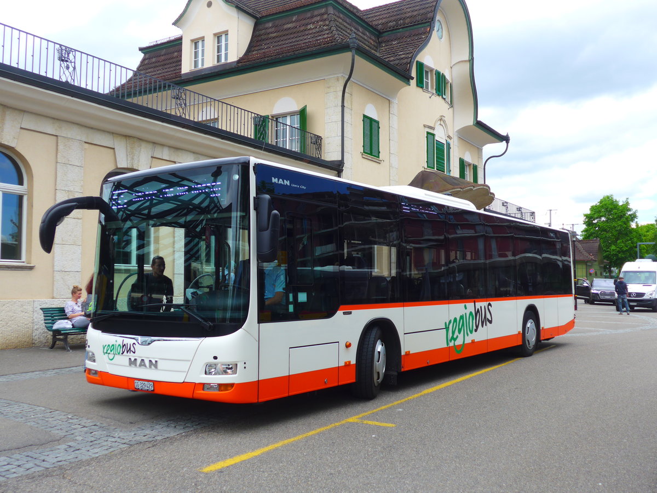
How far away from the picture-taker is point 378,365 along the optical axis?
818 centimetres

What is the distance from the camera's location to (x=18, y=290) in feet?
39.9

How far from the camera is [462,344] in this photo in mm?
10328

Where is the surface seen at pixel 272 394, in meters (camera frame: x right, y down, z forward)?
(-0.57, 1.50, 6.54)

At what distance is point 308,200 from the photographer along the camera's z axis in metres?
7.22

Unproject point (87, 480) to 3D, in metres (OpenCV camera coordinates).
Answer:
(-1.80, 1.75, 4.83)

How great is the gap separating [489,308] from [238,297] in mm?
6255

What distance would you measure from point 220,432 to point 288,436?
2.31 feet

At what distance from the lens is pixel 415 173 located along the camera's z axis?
25.7m

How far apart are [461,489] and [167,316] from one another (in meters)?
3.36

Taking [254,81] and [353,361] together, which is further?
[254,81]

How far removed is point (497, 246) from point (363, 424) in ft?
19.8

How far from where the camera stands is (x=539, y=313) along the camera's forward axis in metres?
13.5

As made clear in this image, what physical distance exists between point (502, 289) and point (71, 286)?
28.0 feet

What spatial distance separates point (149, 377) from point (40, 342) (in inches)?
272

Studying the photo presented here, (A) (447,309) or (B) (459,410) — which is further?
(A) (447,309)

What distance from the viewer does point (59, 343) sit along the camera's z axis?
13031mm

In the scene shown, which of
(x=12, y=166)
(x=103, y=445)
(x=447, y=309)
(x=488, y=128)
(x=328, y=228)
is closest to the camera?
(x=103, y=445)

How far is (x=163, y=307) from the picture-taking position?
6.60 metres

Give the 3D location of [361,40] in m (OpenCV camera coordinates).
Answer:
(1.15, -7.27, 22.72)

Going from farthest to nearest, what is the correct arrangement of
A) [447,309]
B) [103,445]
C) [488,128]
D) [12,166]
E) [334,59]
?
[488,128] > [334,59] > [12,166] > [447,309] > [103,445]

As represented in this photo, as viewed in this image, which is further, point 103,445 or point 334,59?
point 334,59

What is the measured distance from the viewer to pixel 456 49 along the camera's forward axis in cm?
2977
